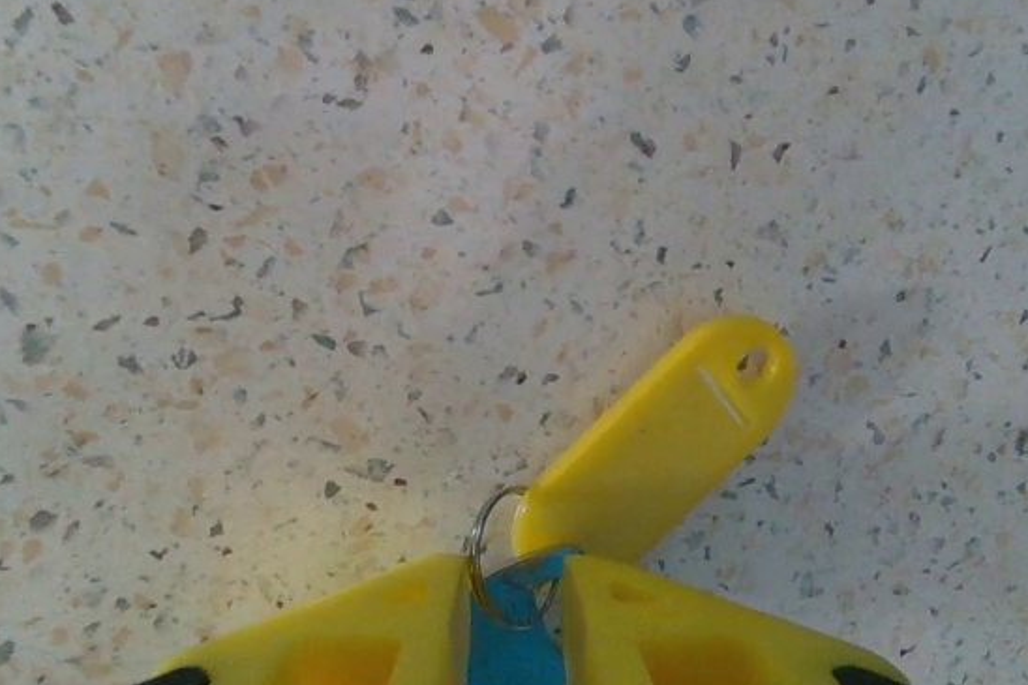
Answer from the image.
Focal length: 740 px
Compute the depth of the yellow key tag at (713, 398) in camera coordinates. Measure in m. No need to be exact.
Close to 0.10m.
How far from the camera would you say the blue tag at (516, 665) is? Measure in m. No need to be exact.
Around 0.10m.
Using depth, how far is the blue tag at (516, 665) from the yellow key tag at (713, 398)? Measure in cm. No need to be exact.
Best guess: 5cm.
